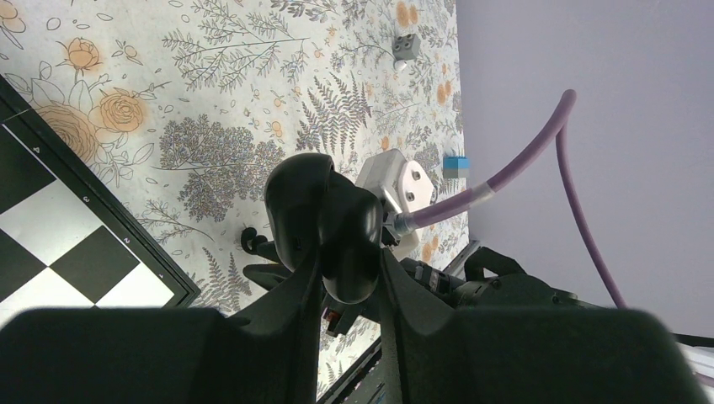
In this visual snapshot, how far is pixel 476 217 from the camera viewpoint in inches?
36.22

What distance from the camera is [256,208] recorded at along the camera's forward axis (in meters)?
0.348

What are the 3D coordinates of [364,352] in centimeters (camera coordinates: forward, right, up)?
(51.6, 0.9, -20.9)

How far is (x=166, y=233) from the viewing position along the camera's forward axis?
27.8 cm

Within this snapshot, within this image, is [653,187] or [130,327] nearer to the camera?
[130,327]

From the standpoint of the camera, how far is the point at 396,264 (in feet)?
0.401

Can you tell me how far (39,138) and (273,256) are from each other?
0.180 m

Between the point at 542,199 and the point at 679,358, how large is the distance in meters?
0.876

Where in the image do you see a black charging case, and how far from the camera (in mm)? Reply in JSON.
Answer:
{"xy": [324, 210], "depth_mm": 122}

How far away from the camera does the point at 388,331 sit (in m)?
0.100

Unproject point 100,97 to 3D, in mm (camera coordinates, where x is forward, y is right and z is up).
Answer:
(239, -172, 72)

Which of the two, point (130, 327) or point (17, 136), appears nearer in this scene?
point (130, 327)

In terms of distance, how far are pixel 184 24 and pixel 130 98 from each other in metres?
0.078

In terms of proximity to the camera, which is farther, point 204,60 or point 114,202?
point 204,60

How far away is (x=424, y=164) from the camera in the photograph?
64.9 centimetres

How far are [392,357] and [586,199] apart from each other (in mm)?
828

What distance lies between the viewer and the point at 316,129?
1.357 ft

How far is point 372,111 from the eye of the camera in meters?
0.506
